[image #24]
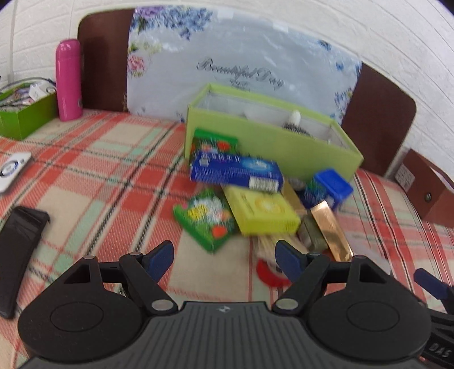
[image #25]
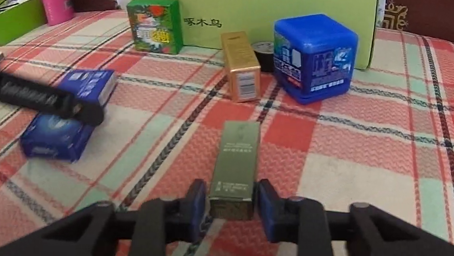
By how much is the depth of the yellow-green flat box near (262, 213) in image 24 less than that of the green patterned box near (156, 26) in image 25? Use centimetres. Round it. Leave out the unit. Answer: 10
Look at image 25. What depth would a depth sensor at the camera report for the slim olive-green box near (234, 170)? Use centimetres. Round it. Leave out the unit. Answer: 16
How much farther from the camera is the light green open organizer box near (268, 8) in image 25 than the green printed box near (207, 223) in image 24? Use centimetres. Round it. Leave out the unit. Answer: 5
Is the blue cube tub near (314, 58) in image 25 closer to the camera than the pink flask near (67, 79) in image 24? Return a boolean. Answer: True
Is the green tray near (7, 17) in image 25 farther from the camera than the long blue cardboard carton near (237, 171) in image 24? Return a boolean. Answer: True
